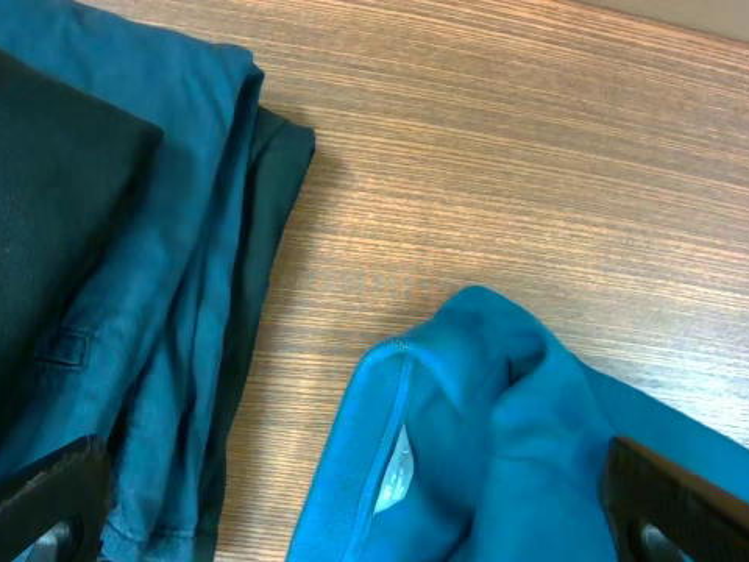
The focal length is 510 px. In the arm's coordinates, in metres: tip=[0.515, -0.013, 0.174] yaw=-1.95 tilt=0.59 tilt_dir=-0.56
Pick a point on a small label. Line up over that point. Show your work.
Small label: pixel (398, 475)
Going straight down, the gripper lands at: (316, 384)
Error right in the image ≈ 0.041 m
Error up in the image ≈ -0.043 m
Image right, in the arm's axes = (cos(yaw), sin(yaw)) = (cos(-1.95), sin(-1.95)) = (-0.370, -0.929)
Image up, in the arm's axes = (-sin(yaw), cos(yaw)) = (0.929, -0.370)
Move = error right * image right + error up * image up = 0.041 * (-0.370, -0.929) + (-0.043) * (0.929, -0.370) = (-0.055, -0.022) m
Target = tip + move = (0.515, -0.013) + (-0.055, -0.022) = (0.460, -0.035) m
Length of the move = sqrt((-0.055)^2 + (-0.022)^2) = 0.059 m
Lined up already (within 0.02 m)? 0.059 >= 0.02, so no
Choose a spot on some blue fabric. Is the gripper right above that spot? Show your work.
Blue fabric: pixel (512, 416)
Going straight down, the gripper lands at: (316, 384)
Error right in the image ≈ 0.095 m
Error up in the image ≈ -0.013 m
Image right, in the arm's axes = (cos(yaw), sin(yaw)) = (cos(-1.95), sin(-1.95)) = (-0.370, -0.929)
Image up, in the arm's axes = (-sin(yaw), cos(yaw)) = (0.929, -0.370)
Move = error right * image right + error up * image up = 0.095 * (-0.370, -0.929) + (-0.013) * (0.929, -0.370) = (-0.047, -0.083) m
Target = tip + move = (0.515, -0.013) + (-0.047, -0.083) = (0.468, -0.096) m
Length of the move = sqrt((-0.047)^2 + (-0.083)^2) = 0.095 m
Lined up (within 0.02 m)? 0.095 >= 0.02, so no
